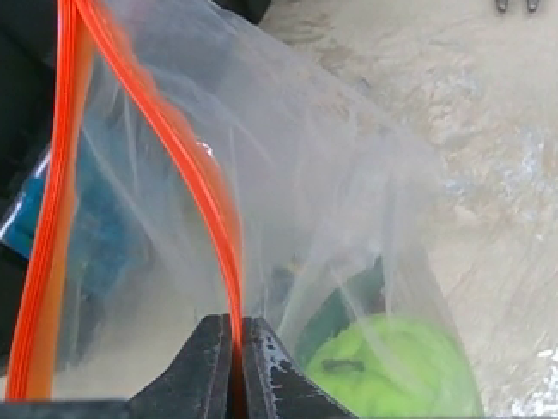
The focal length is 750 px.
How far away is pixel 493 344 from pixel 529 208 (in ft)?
0.243

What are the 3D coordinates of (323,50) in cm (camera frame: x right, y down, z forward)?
(2.7, -9.8, 45.6)

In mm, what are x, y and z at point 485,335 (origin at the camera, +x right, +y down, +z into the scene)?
(104, 63, 387)

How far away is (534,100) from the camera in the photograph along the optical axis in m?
0.418

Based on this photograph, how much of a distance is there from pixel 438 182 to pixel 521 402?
0.119 m

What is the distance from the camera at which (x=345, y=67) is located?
450 millimetres

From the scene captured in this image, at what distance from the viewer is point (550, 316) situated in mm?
383

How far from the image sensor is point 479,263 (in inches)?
15.68

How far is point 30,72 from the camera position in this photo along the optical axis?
0.294 meters

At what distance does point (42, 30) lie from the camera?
0.934 ft

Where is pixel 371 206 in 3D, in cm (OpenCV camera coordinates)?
(5.0, -0.2, 41.2)

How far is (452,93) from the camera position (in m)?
0.429

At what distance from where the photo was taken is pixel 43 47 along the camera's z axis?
0.945 feet

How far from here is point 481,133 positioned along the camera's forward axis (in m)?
0.419
